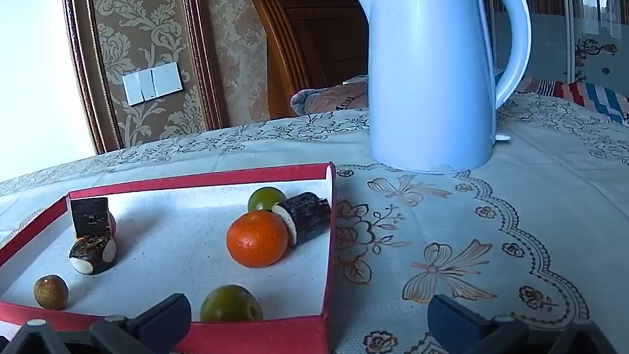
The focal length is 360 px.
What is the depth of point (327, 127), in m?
0.557
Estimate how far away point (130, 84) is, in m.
0.878
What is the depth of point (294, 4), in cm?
117.8
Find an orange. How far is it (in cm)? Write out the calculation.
Pixel: (256, 240)
Endpoints: (226, 239), (288, 239)
Size in pixels = 288 - 226 = 62 px
Physical size ~ 4.3 cm
Distance from the camera = focal length * physical size / size in pixels = 360 * 4.3 / 62 = 25.0 cm
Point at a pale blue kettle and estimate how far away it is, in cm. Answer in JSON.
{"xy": [436, 97], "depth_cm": 33.8}
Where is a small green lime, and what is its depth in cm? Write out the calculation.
Pixel: (229, 303)
Endpoints: (202, 303), (258, 303)
Size in pixels = 258 - 202 = 56 px
Physical size ~ 3.0 cm
Distance from the camera = focal length * physical size / size in pixels = 360 * 3.0 / 56 = 19.3 cm
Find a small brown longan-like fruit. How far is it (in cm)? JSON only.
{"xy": [50, 290], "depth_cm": 21.3}
